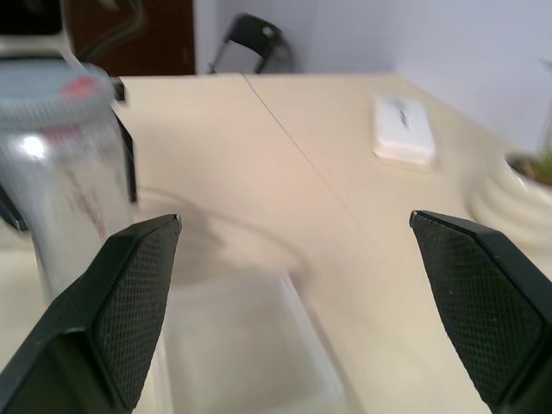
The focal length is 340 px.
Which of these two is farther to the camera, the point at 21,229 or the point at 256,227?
the point at 256,227

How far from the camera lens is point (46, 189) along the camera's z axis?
0.119m

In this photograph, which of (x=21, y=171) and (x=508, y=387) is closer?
(x=508, y=387)

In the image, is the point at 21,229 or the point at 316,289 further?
the point at 316,289

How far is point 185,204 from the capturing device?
1.206 ft

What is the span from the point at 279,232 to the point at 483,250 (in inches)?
11.30

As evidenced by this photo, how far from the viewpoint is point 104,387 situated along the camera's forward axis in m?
0.058

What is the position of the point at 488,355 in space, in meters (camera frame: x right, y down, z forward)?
(0.044, 0.031, 0.066)

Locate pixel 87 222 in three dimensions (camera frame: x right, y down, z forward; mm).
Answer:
(-72, 9, 133)

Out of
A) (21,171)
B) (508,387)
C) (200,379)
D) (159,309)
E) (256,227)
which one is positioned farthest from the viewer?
(256,227)

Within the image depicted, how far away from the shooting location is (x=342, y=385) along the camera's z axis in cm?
23.0

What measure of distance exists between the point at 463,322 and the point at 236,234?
280 millimetres

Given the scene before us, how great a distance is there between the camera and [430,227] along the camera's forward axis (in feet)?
0.295

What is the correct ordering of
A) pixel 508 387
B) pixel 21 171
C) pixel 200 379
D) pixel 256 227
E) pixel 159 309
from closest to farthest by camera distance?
pixel 508 387 < pixel 159 309 < pixel 21 171 < pixel 200 379 < pixel 256 227

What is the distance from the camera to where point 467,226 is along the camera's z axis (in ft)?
0.255

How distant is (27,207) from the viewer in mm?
122

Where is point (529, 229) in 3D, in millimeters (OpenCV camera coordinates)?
(280, 31, 356)

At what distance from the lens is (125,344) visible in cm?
6.3

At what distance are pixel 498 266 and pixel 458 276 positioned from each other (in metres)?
0.013

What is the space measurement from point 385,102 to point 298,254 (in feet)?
1.279

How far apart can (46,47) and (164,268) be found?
0.135 meters

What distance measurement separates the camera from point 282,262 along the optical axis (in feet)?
1.049
